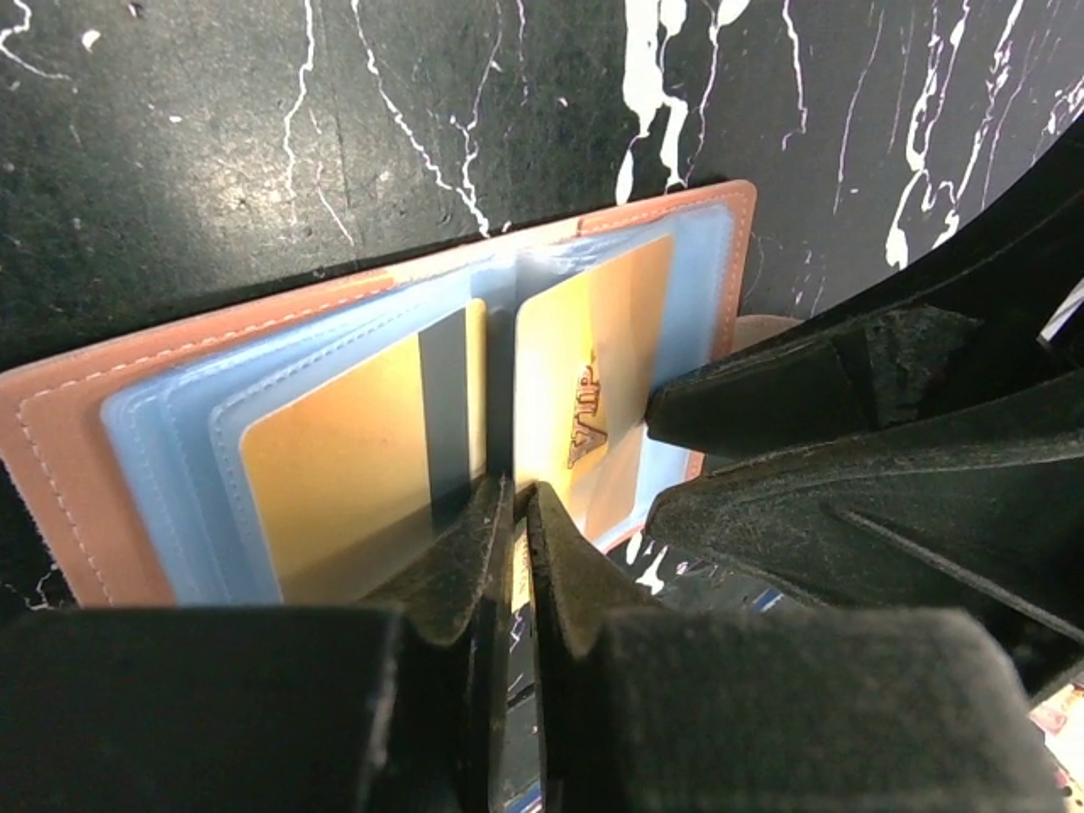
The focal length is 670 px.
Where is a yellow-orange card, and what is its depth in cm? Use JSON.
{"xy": [356, 466], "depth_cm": 11.7}
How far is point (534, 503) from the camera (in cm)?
12.7
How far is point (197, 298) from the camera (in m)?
0.10
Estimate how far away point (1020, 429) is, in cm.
10.7
